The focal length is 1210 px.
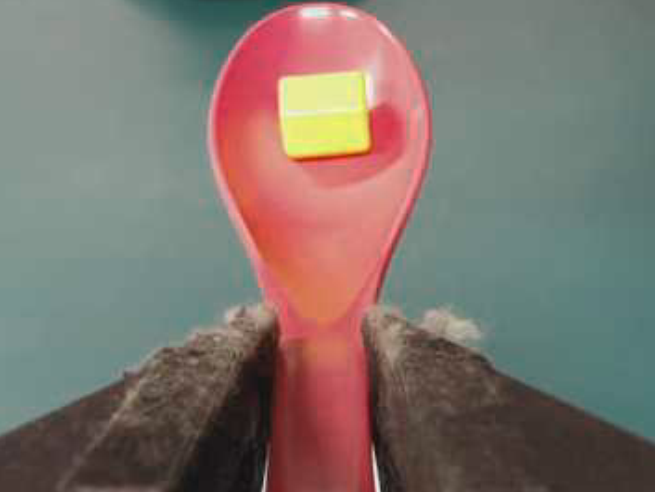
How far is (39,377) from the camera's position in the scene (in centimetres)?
46.5

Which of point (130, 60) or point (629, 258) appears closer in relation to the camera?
point (629, 258)

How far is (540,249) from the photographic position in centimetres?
50.9

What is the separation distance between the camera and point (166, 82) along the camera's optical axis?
58.6 cm

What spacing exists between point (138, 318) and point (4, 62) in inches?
7.22

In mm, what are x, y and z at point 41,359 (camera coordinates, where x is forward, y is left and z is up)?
(471, 112, -44)

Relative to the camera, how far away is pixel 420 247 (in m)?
0.510

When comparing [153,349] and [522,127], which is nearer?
[153,349]

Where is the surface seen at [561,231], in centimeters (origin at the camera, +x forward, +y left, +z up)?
(51.6, -10.0, 0.6)

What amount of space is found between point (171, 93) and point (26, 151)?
0.244 feet

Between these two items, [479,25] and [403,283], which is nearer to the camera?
[403,283]

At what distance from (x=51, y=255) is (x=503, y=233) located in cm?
19.2

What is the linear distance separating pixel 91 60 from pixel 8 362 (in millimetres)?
187

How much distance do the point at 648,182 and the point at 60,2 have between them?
12.25 inches

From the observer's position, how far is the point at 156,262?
0.506 metres

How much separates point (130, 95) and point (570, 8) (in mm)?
229

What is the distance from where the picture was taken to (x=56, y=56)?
600 mm

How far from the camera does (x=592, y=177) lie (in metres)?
0.539

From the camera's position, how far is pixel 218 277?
1.639 feet

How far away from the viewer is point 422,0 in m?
0.630

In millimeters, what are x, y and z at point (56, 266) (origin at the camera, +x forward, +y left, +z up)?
(505, 113, -9)
